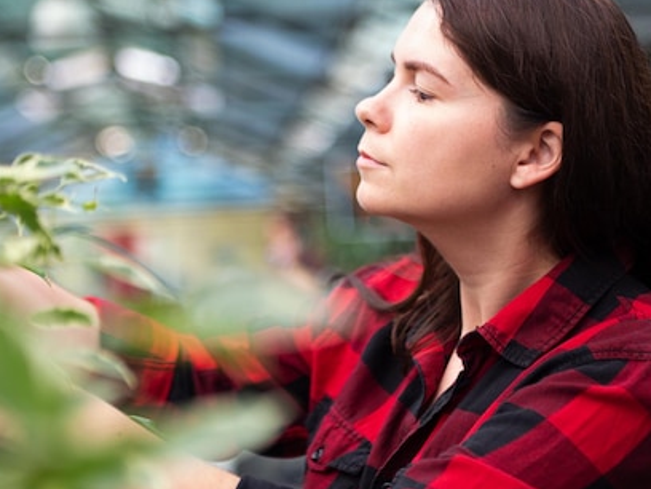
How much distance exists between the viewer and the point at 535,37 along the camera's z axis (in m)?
0.97

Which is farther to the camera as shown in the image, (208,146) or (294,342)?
(208,146)

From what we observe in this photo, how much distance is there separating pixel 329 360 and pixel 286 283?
28.9 inches

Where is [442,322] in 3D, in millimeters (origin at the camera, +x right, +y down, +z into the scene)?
(108, 71, 1136)

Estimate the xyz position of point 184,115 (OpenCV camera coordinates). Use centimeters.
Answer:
(-193, -176, 1695)

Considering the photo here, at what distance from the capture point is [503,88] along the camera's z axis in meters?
0.98

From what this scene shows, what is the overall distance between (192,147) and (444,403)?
63.6ft

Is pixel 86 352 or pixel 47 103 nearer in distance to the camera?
pixel 86 352

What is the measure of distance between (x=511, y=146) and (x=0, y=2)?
10.6 m

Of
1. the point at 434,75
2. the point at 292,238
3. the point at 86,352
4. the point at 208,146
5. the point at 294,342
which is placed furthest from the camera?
the point at 208,146

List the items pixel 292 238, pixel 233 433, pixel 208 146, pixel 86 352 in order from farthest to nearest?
pixel 208 146 → pixel 292 238 → pixel 86 352 → pixel 233 433

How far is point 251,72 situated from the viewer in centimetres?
1261

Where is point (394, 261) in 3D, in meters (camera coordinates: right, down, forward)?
(0.07, 0.02, 1.31)

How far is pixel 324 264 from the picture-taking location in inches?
299

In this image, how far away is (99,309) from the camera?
0.99 m

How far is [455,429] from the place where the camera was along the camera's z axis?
0.94 m

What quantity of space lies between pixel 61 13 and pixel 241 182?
6.68 m

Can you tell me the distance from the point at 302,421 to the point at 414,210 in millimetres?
344

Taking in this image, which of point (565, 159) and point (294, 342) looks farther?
point (294, 342)

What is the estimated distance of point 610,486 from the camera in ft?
2.63

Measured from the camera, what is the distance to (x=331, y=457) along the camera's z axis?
1.07 m

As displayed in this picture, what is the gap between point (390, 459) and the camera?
0.99m

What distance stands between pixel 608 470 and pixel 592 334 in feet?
0.45
